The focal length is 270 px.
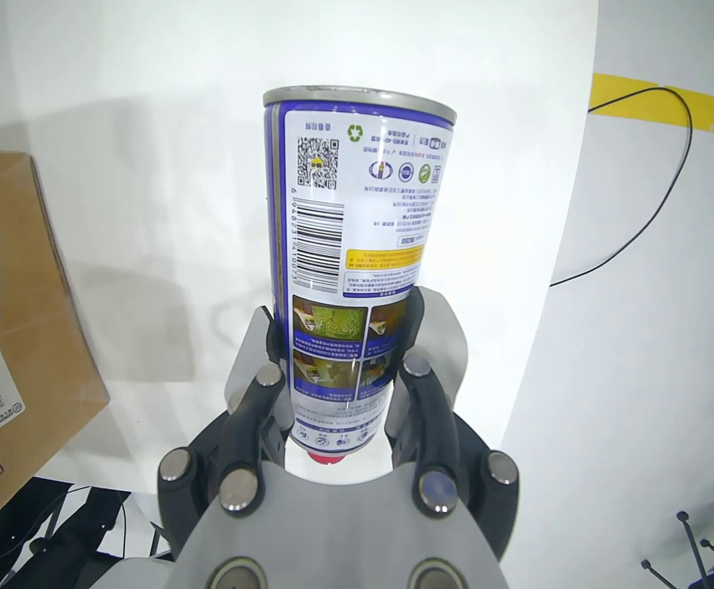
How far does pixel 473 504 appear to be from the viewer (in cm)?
6.3

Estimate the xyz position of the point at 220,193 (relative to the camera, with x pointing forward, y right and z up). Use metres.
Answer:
(0.191, -0.098, 0.072)

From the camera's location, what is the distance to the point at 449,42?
0.15 metres

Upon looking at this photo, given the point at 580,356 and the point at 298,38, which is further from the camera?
the point at 580,356

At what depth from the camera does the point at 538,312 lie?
22.1 centimetres

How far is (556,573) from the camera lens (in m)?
1.29

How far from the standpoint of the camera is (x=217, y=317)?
0.23 metres

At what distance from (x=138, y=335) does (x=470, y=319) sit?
11.55 inches

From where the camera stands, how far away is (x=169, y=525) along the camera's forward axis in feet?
0.19

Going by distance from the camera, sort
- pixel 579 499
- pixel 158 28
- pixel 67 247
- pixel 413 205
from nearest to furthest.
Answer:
pixel 413 205
pixel 158 28
pixel 67 247
pixel 579 499

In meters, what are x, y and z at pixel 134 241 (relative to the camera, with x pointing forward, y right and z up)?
(0.204, -0.174, 0.042)

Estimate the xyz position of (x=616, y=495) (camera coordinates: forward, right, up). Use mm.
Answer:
(1148, 1210, -925)

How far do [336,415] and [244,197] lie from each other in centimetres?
16.1

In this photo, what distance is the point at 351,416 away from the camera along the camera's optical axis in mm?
115

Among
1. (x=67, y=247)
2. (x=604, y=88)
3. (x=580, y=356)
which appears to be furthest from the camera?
(x=580, y=356)

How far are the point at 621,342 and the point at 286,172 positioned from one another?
48.09 inches

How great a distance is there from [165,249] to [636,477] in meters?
1.91

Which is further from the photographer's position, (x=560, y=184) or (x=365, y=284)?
(x=560, y=184)

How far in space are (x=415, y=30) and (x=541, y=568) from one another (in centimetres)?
214.2

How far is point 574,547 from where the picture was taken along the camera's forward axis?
1251mm

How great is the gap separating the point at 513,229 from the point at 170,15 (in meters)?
0.27

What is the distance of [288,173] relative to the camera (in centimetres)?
7.3

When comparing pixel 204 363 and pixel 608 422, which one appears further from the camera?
pixel 608 422
